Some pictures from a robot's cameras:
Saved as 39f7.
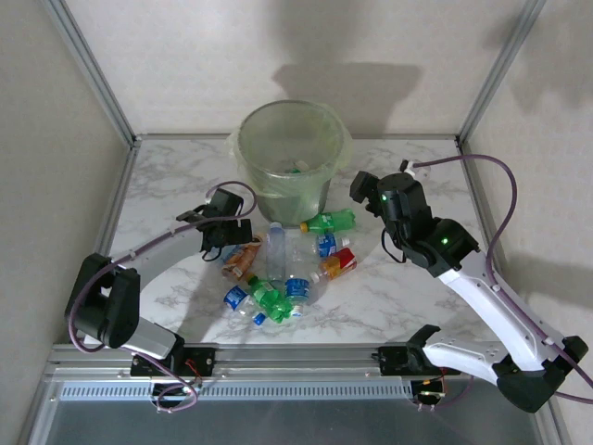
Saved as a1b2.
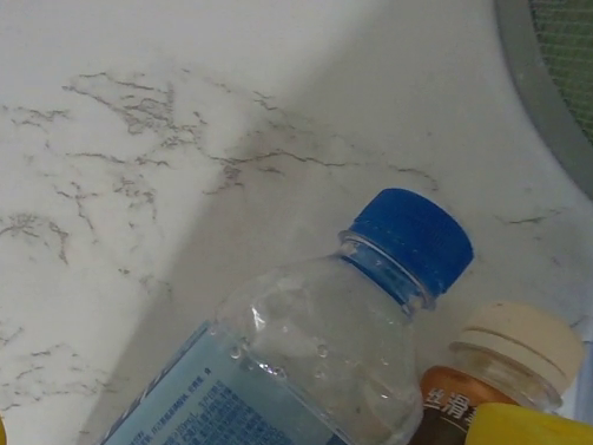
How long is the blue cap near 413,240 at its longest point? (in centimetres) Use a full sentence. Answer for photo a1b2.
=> Taking its longest dimension, the blue cap near 413,240 measures about 3.1 centimeters.
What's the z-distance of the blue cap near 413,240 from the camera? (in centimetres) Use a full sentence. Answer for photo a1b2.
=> The camera sees the blue cap near 413,240 at a depth of 12.1 centimeters.
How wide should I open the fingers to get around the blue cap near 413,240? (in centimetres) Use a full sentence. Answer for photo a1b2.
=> From the image, the width of the blue cap near 413,240 is estimated at 1.9 centimeters.
